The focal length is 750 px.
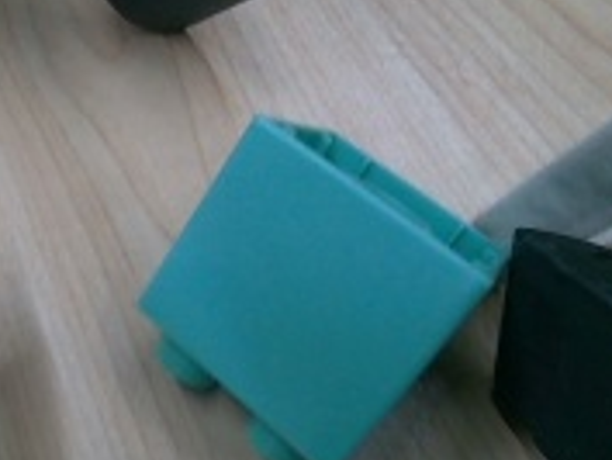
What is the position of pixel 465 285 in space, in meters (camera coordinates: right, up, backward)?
(0.014, -0.005, -0.074)

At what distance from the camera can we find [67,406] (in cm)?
9.7

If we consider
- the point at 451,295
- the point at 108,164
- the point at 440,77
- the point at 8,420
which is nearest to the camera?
the point at 451,295

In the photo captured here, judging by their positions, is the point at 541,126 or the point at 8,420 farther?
the point at 541,126

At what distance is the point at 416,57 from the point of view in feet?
0.45

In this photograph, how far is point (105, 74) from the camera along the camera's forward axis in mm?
125

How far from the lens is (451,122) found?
0.13m

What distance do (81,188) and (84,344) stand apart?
0.084 feet

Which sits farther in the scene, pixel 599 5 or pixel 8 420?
pixel 599 5

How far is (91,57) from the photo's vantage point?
0.416 ft

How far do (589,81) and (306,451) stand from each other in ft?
0.29

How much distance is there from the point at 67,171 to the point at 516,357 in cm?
7.0

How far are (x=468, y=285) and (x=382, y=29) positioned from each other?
79 millimetres

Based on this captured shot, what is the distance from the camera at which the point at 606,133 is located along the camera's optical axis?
9.0cm

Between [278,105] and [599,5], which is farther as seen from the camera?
[599,5]

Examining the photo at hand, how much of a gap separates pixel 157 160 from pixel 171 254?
3.8cm

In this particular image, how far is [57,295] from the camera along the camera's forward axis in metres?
0.10

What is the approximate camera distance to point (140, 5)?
4.74 inches

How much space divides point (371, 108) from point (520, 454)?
0.193 ft

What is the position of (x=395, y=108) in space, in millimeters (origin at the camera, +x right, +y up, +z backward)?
(14, 21, -132)

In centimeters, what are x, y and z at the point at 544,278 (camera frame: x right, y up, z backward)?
(2.4, -0.5, -8.4)

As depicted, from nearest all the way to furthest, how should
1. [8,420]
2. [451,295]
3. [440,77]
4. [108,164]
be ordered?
[451,295], [8,420], [108,164], [440,77]

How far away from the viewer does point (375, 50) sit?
138mm
